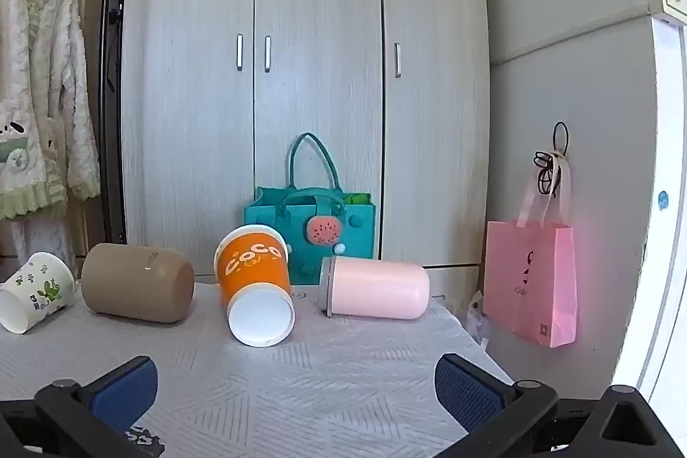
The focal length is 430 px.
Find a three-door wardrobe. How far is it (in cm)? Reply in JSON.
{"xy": [306, 61], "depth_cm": 106.9}
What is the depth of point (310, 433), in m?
0.272
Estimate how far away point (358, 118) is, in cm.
112.9
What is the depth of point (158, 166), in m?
1.090
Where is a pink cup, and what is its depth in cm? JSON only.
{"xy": [375, 290], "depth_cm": 44.3}
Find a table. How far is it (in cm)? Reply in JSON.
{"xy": [231, 414], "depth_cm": 28.9}
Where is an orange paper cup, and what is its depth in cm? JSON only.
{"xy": [256, 290], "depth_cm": 37.5}
